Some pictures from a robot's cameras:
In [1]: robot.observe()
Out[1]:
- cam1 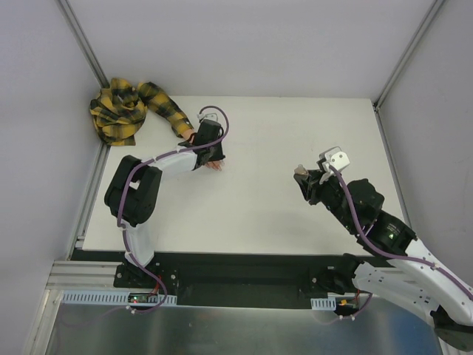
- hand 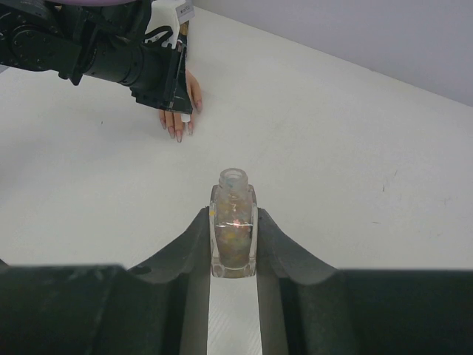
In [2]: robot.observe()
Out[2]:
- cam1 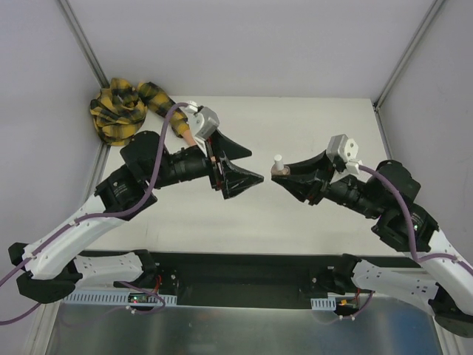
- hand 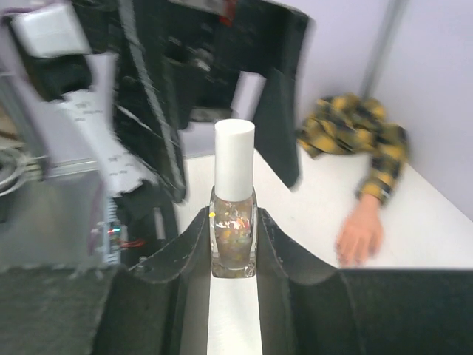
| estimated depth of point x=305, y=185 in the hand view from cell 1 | 49.1cm |
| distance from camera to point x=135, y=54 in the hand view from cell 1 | 34.9cm |
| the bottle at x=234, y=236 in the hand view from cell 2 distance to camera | 12.1cm |
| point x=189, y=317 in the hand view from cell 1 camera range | 7.4cm |
